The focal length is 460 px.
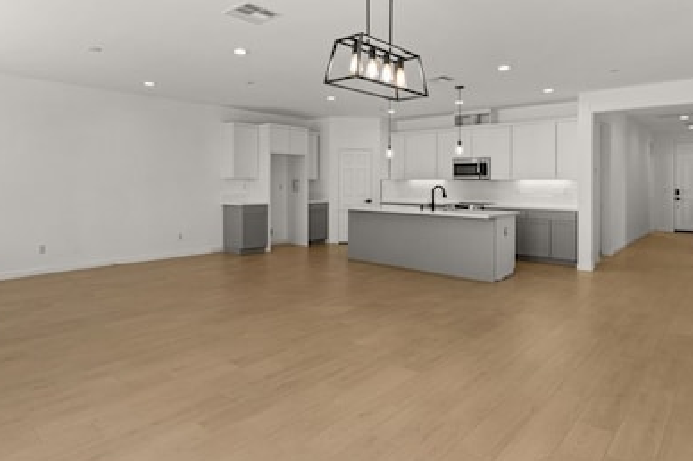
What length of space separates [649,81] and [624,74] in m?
0.75

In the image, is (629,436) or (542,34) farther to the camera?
(542,34)

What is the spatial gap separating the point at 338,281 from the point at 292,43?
328 centimetres

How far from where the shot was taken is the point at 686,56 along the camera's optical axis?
499 cm

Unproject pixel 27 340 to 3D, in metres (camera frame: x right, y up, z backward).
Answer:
(-2.84, -0.94, -4.22)

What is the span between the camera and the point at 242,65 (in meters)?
5.58

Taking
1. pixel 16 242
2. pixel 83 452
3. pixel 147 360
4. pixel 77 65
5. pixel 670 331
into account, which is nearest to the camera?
pixel 83 452

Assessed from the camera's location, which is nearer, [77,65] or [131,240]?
[77,65]

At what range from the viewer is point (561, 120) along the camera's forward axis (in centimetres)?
777

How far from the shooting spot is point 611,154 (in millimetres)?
8585

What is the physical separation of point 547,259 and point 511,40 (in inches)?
186

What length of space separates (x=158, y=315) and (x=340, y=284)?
233 cm

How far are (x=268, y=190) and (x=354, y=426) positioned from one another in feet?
23.0

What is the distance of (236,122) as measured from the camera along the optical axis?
8899mm

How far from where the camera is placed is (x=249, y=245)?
9.04 meters

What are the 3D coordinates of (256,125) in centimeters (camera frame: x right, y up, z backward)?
(-185, 217, -913)

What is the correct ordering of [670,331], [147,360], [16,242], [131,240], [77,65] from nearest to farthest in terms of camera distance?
[147,360], [670,331], [77,65], [16,242], [131,240]

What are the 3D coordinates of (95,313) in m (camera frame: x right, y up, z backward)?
(-2.67, -0.85, -5.00)

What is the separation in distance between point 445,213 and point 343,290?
6.45ft

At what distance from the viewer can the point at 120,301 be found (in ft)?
18.0

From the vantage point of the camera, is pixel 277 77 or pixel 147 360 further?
pixel 277 77

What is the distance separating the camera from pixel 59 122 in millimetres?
6882

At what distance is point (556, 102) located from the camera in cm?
812
